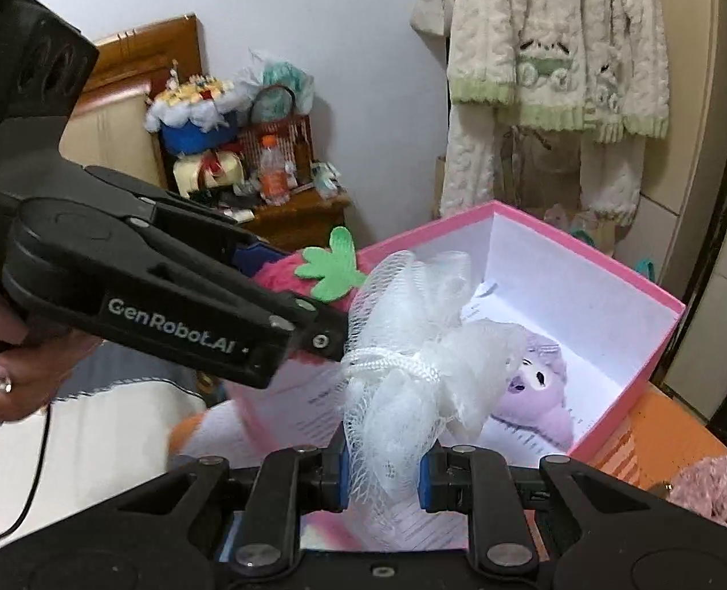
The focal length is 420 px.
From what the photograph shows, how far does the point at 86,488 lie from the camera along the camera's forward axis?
50.9cm

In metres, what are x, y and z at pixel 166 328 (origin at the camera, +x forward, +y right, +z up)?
(0.102, -0.051, -0.008)

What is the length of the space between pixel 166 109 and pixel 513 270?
924mm

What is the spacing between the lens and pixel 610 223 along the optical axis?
3.364ft

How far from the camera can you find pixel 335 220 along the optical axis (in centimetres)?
108.2

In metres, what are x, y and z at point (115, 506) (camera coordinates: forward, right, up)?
(0.062, -0.047, -0.038)

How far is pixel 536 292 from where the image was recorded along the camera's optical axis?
0.382 metres

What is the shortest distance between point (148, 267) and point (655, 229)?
4.090ft

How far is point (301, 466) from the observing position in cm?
9.3

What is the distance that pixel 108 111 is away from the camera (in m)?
0.943

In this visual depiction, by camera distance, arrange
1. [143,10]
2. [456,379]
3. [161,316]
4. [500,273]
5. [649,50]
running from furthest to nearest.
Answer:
[143,10]
[649,50]
[500,273]
[456,379]
[161,316]

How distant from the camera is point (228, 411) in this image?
344mm

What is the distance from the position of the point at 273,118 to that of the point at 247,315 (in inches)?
45.58

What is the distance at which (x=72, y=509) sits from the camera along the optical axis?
1.569ft

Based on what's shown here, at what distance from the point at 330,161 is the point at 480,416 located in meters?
1.348

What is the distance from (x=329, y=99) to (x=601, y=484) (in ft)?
4.487

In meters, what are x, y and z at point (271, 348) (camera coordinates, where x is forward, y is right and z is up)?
(0.115, -0.025, -0.014)

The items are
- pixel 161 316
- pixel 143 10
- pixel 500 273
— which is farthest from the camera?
pixel 143 10

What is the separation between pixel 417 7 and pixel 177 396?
1.277 m

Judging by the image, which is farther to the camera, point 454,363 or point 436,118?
point 436,118

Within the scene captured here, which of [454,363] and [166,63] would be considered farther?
[166,63]

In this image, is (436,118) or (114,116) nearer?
(114,116)

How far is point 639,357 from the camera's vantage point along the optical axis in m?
0.301
